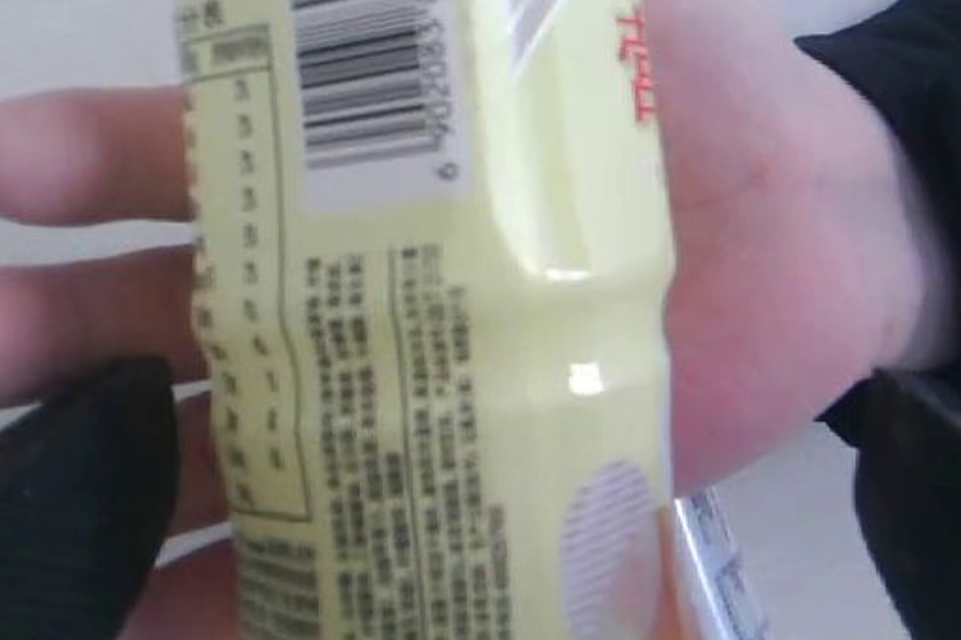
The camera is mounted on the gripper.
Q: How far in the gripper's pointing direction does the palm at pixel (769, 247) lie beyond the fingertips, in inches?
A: 0.6 in along the approach axis.
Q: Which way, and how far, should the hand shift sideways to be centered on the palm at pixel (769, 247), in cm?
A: Approximately 3.3 cm right.
